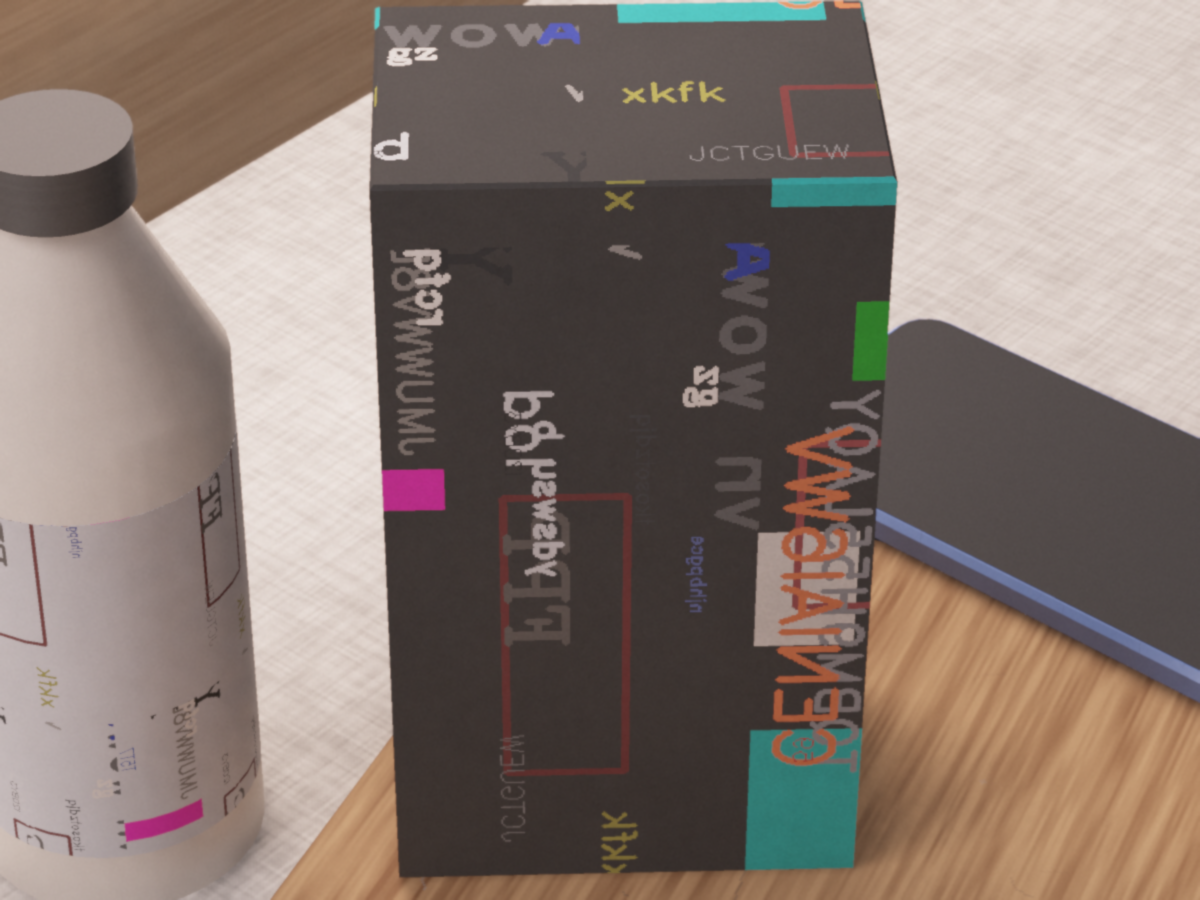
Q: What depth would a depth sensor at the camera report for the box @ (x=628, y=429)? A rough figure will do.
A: 0.63 meters.
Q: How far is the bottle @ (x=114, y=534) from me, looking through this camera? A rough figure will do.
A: 0.64 meters.
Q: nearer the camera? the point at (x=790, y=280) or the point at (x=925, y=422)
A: The point at (x=790, y=280).
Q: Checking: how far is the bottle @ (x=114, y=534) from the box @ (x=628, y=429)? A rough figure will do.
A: 0.10 meters.
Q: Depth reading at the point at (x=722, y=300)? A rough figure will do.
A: 0.61 meters.
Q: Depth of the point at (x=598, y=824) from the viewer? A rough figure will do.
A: 0.69 meters.
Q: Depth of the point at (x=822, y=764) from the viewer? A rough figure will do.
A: 0.68 meters.
